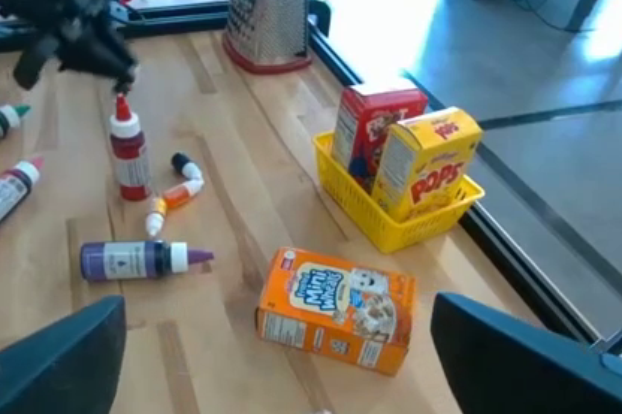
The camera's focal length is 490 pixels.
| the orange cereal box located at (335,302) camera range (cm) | 39 |
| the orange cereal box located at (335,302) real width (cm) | 8 |
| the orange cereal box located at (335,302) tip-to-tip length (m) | 0.12 |
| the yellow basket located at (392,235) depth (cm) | 46 |
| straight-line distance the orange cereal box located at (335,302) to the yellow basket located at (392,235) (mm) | 110 |
